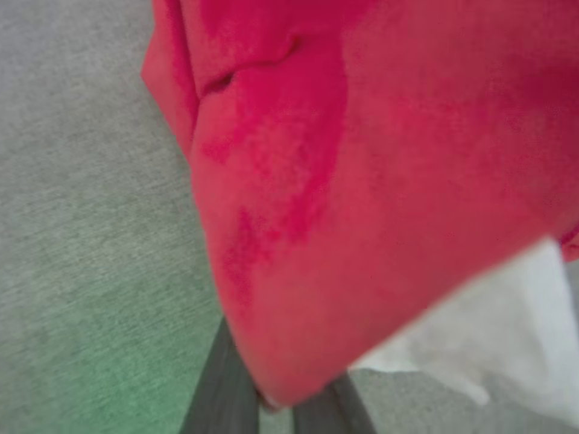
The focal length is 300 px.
Seen from the camera, the spot at (98, 181) lies at a depth of 0.091 metres.
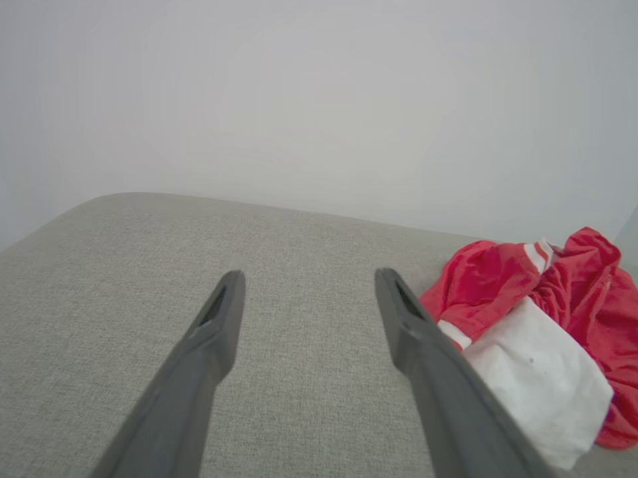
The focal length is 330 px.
Seen from the camera, the spot at (288, 234) lies at a depth of 0.407 metres.
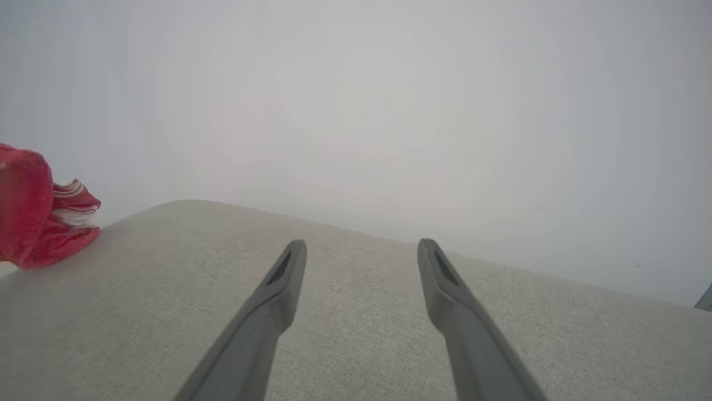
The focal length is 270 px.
Seen from the camera, the spot at (299, 359) lies at a depth of 0.236 metres.
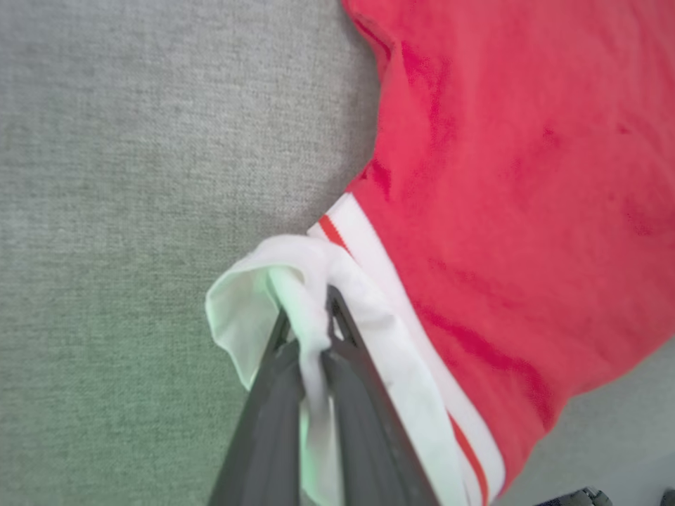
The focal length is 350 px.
Seen from the camera, the spot at (410, 111) lies at a depth of 0.126 metres.
